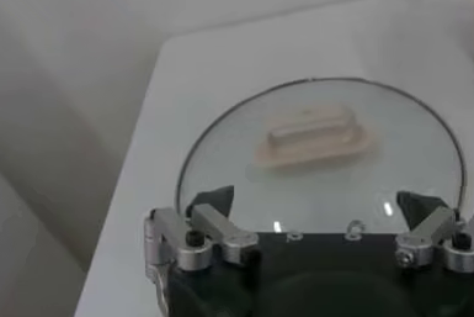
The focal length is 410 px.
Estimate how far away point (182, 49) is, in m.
0.643
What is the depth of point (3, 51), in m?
0.658
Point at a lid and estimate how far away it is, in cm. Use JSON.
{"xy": [330, 143], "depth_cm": 38.1}
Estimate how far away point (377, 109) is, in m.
0.458
